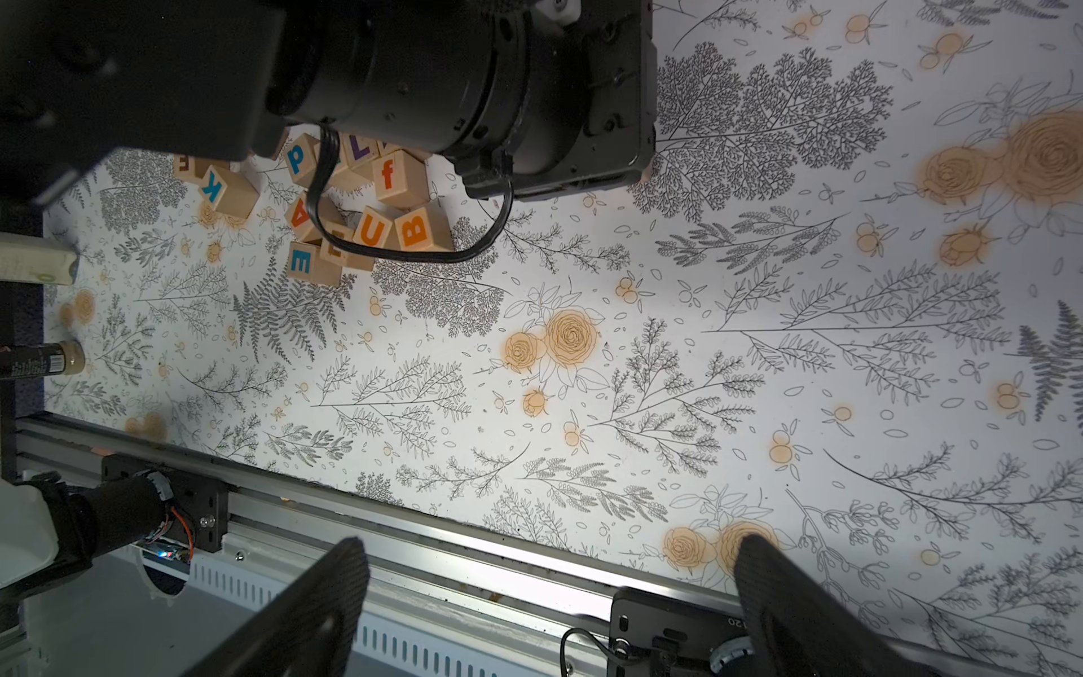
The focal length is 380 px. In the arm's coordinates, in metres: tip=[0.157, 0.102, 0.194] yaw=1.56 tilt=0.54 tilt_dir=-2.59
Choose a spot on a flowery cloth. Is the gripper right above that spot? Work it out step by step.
Flowery cloth: at (773, 344)
Going straight down, the gripper lands at: (626, 414)
Error right in the picture: about 0.091 m
Error up in the picture: about 0.048 m
Picture right, in the arm's axes = (cos(yaw), sin(yaw)) = (cos(1.56), sin(1.56)) = (0.011, 1.000)
Picture up, in the arm's axes = (-sin(yaw), cos(yaw)) = (-1.000, 0.011)
Move = error right * picture right + error up * picture up = 0.091 * (0.011, 1.000) + 0.048 * (-1.000, 0.011) = (-0.047, 0.092) m
New position = tip + move = (0.157, 0.102) + (-0.047, 0.092) = (0.110, 0.194) m
Length of the move = sqrt((-0.047)^2 + 0.092^2) = 0.103 m
Lined up (within 0.02 m)? 0.103 >= 0.02, so no
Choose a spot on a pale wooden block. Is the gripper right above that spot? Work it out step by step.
Pale wooden block: at (423, 229)
Going straight down, the gripper lands at: (626, 414)
Error right in the picture: about -0.148 m
Error up in the picture: about 0.124 m
Picture right, in the arm's axes = (cos(yaw), sin(yaw)) = (cos(1.56), sin(1.56)) = (0.011, 1.000)
Picture up, in the arm's axes = (-sin(yaw), cos(yaw)) = (-1.000, 0.011)
Move = error right * picture right + error up * picture up = -0.148 * (0.011, 1.000) + 0.124 * (-1.000, 0.011) = (-0.126, -0.147) m
New position = tip + move = (0.157, 0.102) + (-0.126, -0.147) = (0.031, -0.045) m
Length of the move = sqrt((-0.126)^2 + (-0.147)^2) = 0.194 m
Lined up (within 0.02 m)? 0.194 >= 0.02, so no
